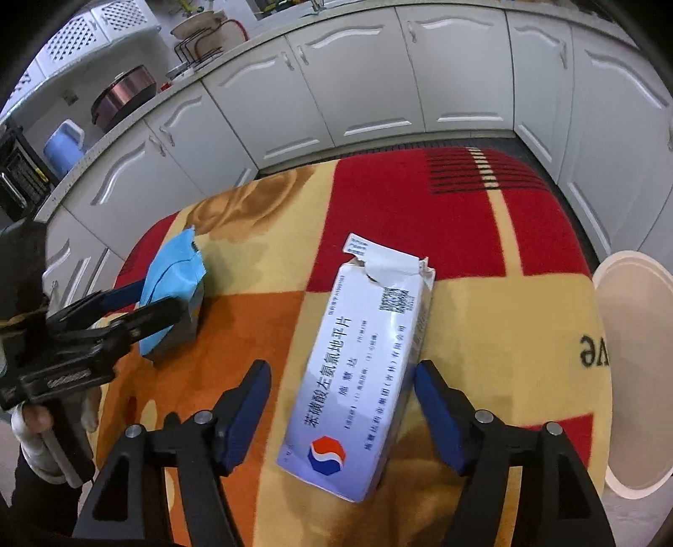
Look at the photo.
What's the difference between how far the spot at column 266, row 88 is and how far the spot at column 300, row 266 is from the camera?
by 667 millimeters
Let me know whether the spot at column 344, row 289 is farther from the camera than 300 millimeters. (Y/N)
N
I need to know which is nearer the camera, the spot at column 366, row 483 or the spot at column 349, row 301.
The closer one is the spot at column 366, row 483.
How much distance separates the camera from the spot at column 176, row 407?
Approximately 157 millimeters.
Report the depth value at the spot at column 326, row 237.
Looks like 184 millimeters.
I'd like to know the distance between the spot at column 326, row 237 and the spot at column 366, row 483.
Just about 156 millimeters.
